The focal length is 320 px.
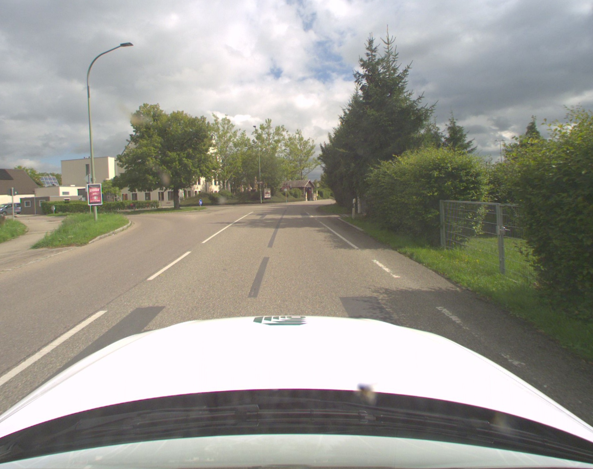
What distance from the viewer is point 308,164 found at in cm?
6689

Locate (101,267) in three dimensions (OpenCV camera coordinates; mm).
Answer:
(-4340, 713, 6923)

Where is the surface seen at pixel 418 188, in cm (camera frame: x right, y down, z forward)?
(338, -128, 907)

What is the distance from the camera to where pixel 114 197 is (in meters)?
45.5

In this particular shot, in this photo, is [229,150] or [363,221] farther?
[229,150]

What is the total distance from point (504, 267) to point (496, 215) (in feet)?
3.25

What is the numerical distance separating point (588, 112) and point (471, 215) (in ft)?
14.9

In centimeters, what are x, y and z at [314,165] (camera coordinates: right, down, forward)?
(366, -1440, 6610)

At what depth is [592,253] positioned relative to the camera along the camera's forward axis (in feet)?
12.8

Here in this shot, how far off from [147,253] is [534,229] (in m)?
7.99

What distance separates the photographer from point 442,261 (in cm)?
704

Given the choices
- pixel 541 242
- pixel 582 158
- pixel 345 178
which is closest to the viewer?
pixel 582 158

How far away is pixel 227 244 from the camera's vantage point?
9792mm

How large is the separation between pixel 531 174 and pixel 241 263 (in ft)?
17.3

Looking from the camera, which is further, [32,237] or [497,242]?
[32,237]

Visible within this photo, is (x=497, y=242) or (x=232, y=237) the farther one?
(x=232, y=237)

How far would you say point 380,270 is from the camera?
6359mm

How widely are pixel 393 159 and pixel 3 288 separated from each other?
1173cm

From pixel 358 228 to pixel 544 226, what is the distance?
8845 mm

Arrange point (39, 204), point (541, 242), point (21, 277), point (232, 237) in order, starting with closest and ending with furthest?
point (541, 242) < point (21, 277) < point (232, 237) < point (39, 204)

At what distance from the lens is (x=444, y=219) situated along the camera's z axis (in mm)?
8865

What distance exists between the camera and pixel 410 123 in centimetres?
1381

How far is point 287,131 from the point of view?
5404cm
